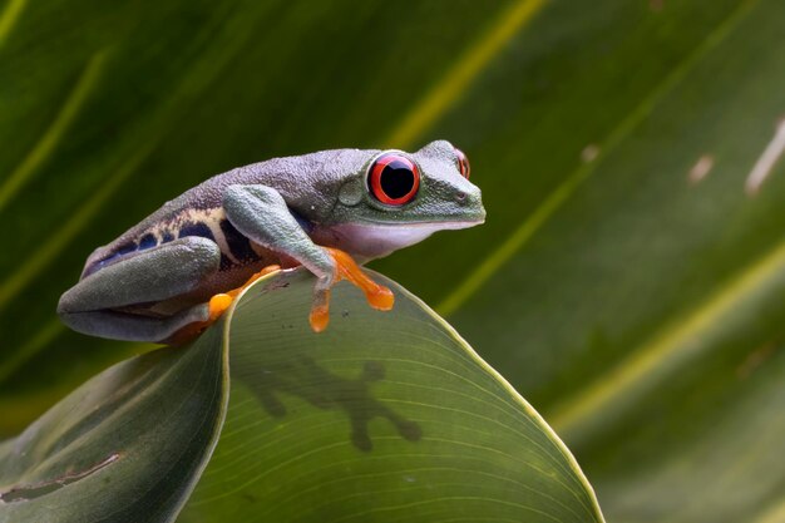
Prompt: For the spot at pixel (203, 73) and the spot at pixel (428, 415), whose distance to the camera is larger?
Response: The farther one is the spot at pixel (203, 73).

Prompt: Distance from camera: which is greater, the spot at pixel (90, 132) or the spot at pixel (166, 285)?
Response: Farther: the spot at pixel (90, 132)

Prompt: Give me the range from the camera to the frog seen at (268, 238). (in centimeters)
Response: Roughly 15 centimetres from the viewpoint.

